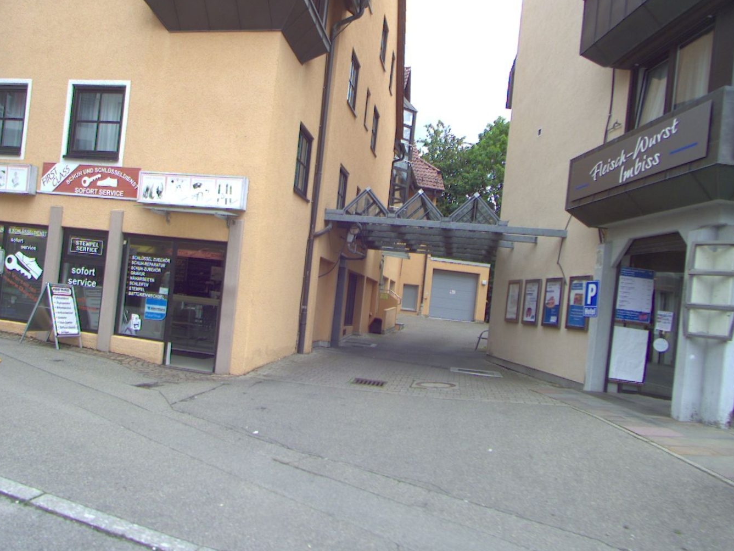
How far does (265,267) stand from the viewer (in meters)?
9.08

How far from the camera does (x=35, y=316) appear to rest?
8.51 metres

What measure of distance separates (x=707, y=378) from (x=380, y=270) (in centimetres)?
1428

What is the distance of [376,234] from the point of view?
46.9 ft

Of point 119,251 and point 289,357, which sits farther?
point 289,357

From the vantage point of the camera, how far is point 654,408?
805 cm

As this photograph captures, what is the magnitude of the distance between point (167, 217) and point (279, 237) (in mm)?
1972

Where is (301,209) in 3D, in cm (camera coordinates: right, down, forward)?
(-133, -126, 1078)

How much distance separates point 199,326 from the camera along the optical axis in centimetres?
1381

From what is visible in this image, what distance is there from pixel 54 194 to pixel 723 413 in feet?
35.0

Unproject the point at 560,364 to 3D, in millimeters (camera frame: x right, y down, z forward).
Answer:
(3736, 1684, 10957)

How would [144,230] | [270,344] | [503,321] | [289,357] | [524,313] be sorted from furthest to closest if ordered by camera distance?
1. [503,321]
2. [524,313]
3. [289,357]
4. [270,344]
5. [144,230]

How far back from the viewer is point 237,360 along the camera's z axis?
8594mm

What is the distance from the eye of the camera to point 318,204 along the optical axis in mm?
11689

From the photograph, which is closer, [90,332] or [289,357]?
[90,332]

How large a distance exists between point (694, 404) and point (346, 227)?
7.94 metres

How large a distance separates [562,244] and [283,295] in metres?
5.72

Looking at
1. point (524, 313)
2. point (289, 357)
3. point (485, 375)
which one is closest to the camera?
point (289, 357)

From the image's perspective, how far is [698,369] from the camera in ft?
24.2

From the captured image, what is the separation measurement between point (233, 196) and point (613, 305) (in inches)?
256

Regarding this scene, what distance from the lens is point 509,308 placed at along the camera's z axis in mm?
13482

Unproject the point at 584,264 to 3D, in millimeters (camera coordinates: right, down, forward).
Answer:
(4006, -182, 10520)

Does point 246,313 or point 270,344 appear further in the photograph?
point 270,344
